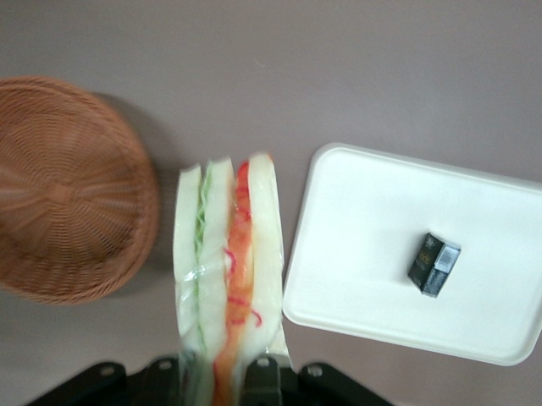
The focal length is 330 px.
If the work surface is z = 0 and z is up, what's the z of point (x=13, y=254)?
~2.6 cm.
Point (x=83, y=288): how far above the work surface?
~4.6 cm.
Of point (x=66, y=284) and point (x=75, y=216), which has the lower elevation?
Point (x=75, y=216).
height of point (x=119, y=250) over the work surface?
~1.6 cm.
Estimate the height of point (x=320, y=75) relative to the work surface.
~0.0 cm.
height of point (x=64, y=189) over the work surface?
~1.6 cm.
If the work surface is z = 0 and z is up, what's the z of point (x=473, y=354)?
~0.0 cm.
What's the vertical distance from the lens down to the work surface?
~45.2 cm.
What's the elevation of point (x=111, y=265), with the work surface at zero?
~2.5 cm.
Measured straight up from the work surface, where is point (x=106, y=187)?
~1.6 cm.
